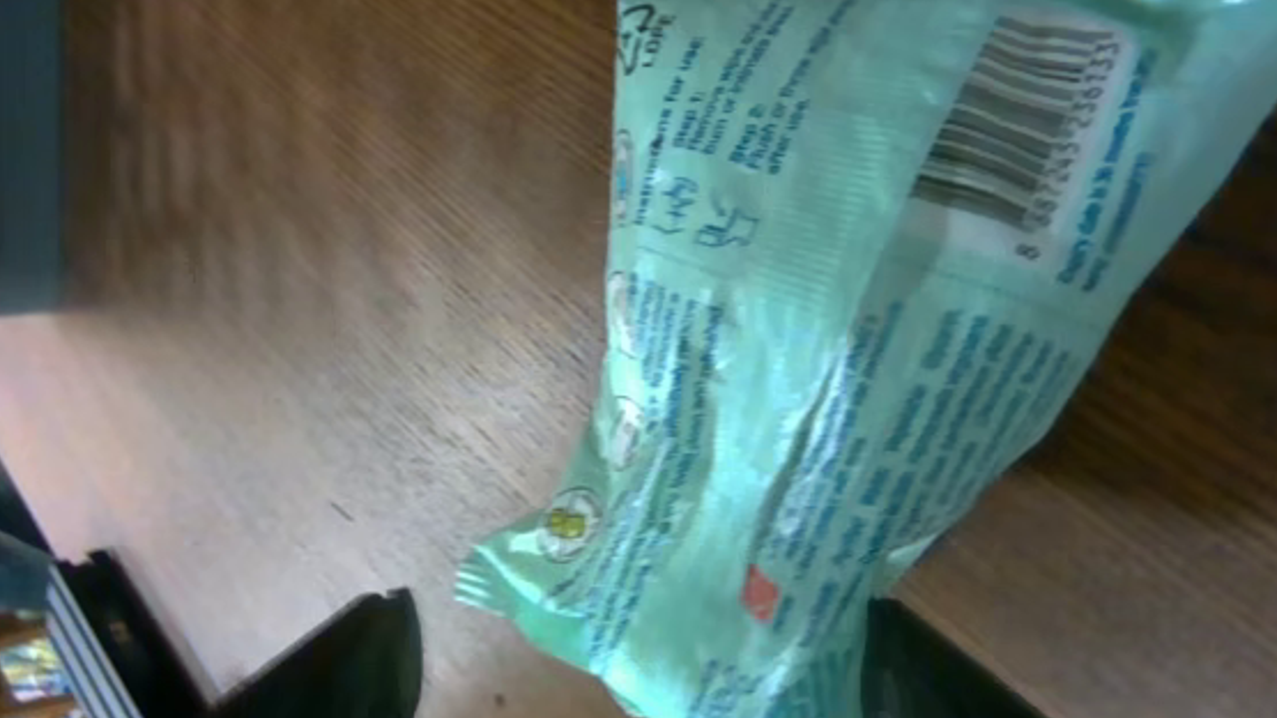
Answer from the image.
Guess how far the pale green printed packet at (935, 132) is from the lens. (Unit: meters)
The distance from the camera to the pale green printed packet at (935, 132) is 0.075 m.
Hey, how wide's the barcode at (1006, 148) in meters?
Side to side, the width of the barcode at (1006, 148) is about 0.012 m.
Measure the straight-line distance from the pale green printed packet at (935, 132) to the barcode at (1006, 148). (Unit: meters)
Between the pale green printed packet at (935, 132) and the barcode at (1006, 148), the distance is 0.007 m.
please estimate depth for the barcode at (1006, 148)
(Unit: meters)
The camera depth at the barcode at (1006, 148) is 0.073 m.
